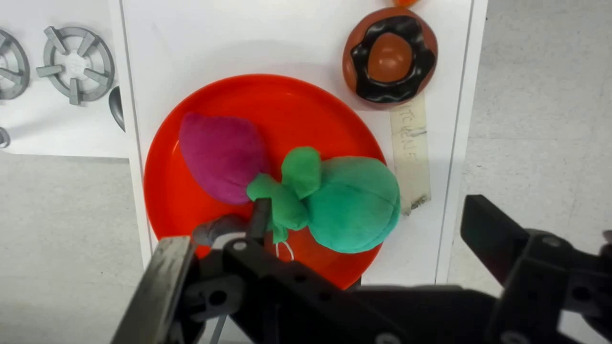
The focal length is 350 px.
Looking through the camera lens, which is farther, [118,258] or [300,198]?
[118,258]

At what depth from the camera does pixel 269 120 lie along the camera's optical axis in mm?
264

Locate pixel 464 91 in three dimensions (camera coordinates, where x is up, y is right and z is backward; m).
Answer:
(0.057, 0.112, -0.245)

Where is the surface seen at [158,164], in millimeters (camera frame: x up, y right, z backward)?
(6, -111, -266)

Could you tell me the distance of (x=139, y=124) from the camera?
10.74 inches

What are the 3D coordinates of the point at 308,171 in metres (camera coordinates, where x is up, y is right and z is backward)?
(0.000, 0.002, -0.213)

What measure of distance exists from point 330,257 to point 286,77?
0.147m

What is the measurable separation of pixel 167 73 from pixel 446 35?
200mm

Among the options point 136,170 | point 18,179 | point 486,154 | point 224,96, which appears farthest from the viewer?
point 18,179

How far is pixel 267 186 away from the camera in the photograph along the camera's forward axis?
231 mm

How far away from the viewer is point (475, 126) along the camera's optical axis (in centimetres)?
107.1

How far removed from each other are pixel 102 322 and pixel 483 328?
1714 mm

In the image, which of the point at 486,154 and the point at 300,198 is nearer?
the point at 300,198

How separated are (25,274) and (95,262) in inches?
12.66

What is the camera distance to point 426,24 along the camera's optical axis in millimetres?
215

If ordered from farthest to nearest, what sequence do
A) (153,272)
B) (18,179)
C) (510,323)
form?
(18,179)
(153,272)
(510,323)

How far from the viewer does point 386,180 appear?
220 millimetres

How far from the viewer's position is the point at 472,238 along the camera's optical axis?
5.99 inches

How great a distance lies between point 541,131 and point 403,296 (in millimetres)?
1209

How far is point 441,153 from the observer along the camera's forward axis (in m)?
0.260

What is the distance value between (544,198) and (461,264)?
0.340 metres

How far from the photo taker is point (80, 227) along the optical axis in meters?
1.296

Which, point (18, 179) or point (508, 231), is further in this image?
point (18, 179)
